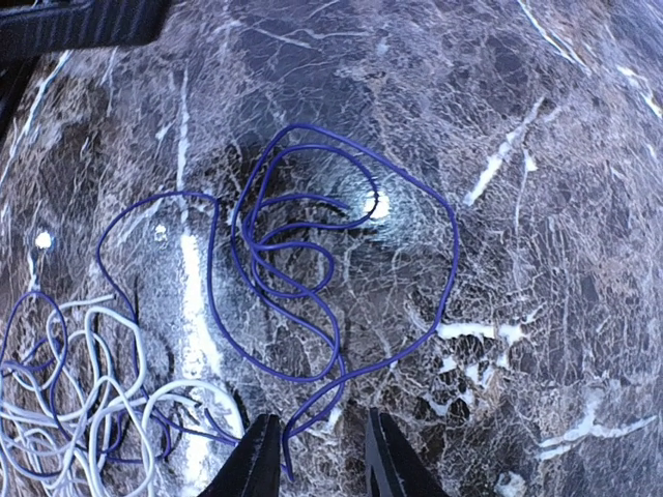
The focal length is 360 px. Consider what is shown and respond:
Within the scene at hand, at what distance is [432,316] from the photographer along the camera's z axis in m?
0.132

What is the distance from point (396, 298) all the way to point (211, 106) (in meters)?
0.135

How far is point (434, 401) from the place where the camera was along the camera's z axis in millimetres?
123

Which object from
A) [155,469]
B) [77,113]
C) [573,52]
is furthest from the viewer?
[77,113]

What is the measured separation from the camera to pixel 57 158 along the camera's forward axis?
0.182m

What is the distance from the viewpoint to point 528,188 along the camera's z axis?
14.1 cm

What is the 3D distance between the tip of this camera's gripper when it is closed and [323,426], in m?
0.036

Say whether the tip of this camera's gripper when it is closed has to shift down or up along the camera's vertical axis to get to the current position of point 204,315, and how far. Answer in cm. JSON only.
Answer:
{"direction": "up", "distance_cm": 2.4}

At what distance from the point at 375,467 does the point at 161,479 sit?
0.386 ft

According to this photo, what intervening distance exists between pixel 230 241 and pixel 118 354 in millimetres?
77

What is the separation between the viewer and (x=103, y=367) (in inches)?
5.58

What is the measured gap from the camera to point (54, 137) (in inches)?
7.43

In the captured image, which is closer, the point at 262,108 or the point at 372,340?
the point at 372,340

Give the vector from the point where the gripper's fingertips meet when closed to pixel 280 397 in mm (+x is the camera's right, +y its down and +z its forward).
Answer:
(-17, 6, 37)

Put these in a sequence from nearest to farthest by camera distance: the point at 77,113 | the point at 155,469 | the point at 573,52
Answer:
the point at 155,469
the point at 573,52
the point at 77,113

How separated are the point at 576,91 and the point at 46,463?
1.194 ft

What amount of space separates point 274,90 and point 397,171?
3.08 inches

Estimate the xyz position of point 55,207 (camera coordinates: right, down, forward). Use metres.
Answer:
(-0.160, -0.025, 0.171)

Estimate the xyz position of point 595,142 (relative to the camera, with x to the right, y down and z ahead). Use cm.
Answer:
(14.4, -5.6, 14.3)

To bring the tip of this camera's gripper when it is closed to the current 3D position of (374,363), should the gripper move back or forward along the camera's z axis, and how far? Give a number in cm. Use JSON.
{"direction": "forward", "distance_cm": 3.4}

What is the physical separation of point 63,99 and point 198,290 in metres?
0.195

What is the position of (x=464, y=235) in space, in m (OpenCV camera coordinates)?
(0.059, -0.006, 0.139)

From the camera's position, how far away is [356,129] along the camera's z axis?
15.8cm

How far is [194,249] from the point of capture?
5.98 inches

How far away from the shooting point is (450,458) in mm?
116

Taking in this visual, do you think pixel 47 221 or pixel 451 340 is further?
pixel 47 221
